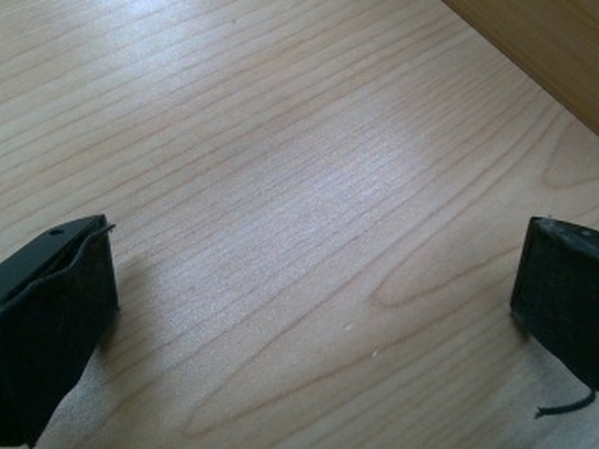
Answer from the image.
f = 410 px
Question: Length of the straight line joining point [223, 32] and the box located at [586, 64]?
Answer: Somewhere around 110 mm.

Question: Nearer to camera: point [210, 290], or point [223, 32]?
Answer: Point [210, 290] is in front.

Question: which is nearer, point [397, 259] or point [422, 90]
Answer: Looks like point [397, 259].

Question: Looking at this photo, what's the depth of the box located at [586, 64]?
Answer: About 119 mm.

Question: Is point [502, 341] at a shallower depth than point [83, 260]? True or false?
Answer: False

